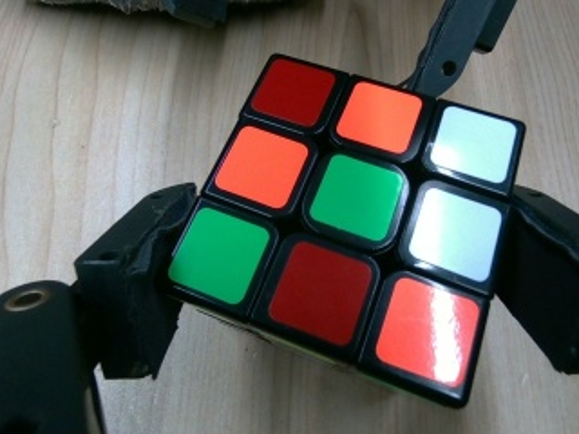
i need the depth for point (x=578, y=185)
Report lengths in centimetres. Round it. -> 13
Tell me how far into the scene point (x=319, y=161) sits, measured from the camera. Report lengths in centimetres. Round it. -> 7
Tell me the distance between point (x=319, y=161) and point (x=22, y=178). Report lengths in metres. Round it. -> 0.13
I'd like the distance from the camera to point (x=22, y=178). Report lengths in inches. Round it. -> 6
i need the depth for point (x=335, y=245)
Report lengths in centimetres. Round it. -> 6
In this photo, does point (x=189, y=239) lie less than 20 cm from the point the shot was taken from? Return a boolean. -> true
